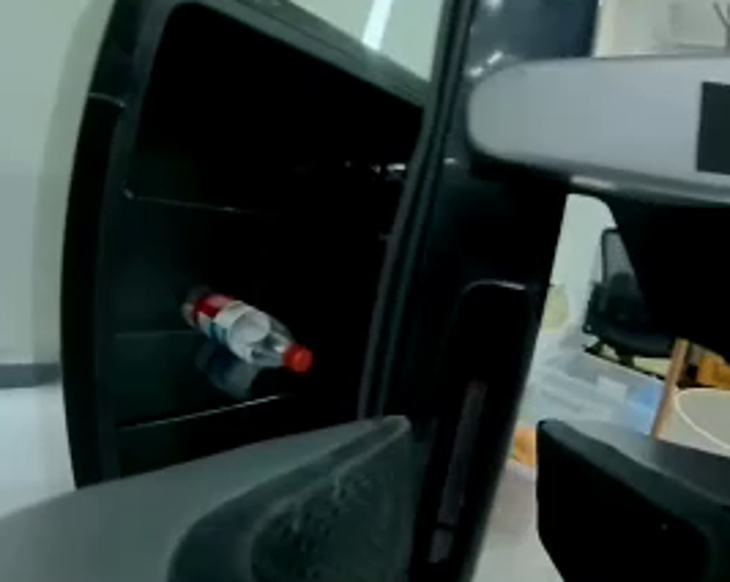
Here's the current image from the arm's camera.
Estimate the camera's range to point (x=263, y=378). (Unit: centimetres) roughly 56.5 centimetres
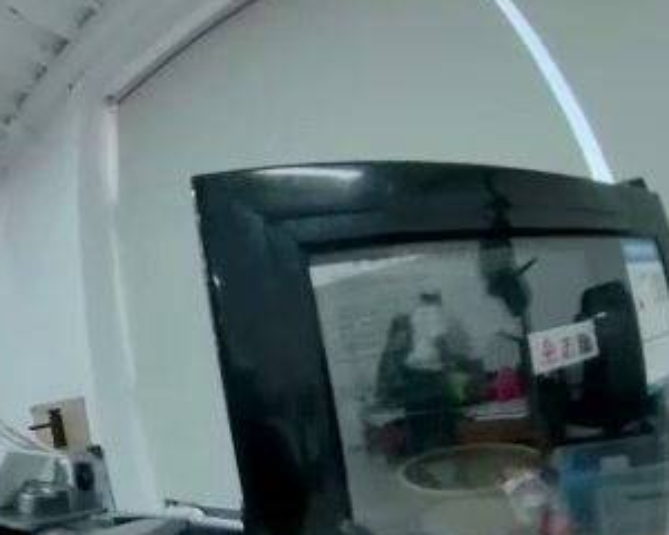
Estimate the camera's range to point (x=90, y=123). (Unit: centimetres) roughly 146.3 centimetres
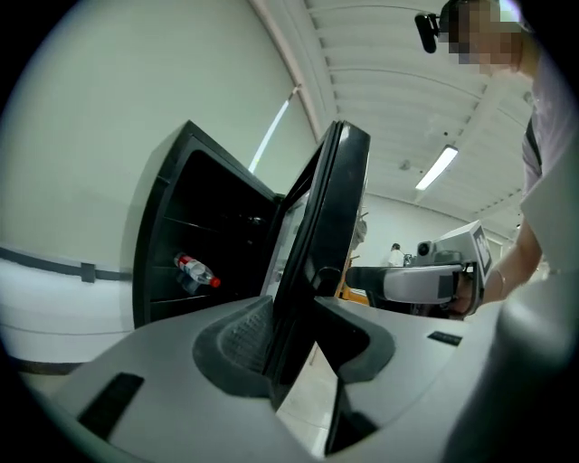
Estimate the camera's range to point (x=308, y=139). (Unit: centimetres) roughly 175.7 centimetres
